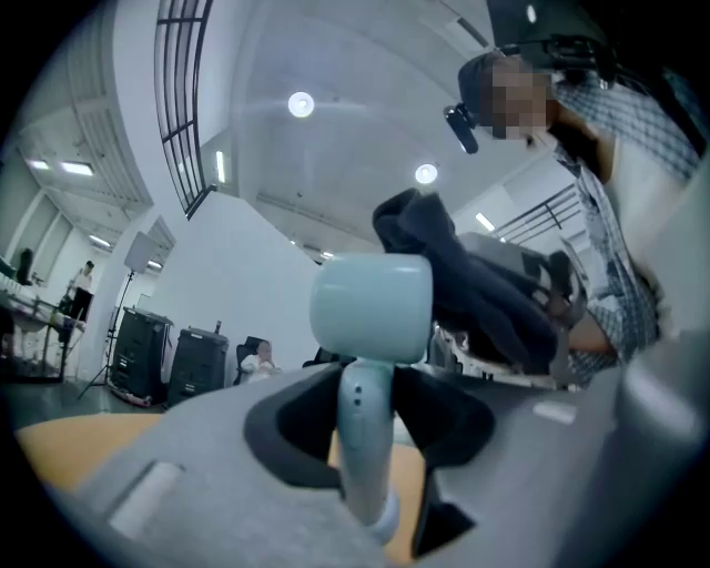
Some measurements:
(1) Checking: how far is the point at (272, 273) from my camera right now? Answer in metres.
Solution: approx. 2.50 metres
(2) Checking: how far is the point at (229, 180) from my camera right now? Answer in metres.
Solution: approx. 3.46 metres
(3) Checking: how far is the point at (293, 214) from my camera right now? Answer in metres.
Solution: approx. 5.38 metres
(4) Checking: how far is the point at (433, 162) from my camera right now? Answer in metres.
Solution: approx. 3.37 metres
